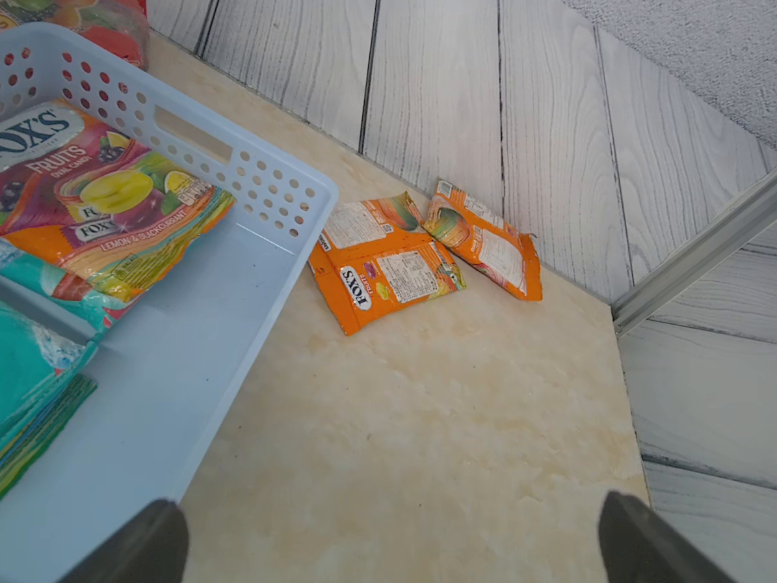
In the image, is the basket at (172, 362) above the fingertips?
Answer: yes
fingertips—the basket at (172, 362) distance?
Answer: 9.9 inches
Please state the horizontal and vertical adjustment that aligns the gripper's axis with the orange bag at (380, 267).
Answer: 0.7 inches left, 4.5 inches down
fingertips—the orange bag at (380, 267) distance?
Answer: 13.3 inches
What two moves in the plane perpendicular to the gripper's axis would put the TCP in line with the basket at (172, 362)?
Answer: 6.0 inches left, 4.1 inches down
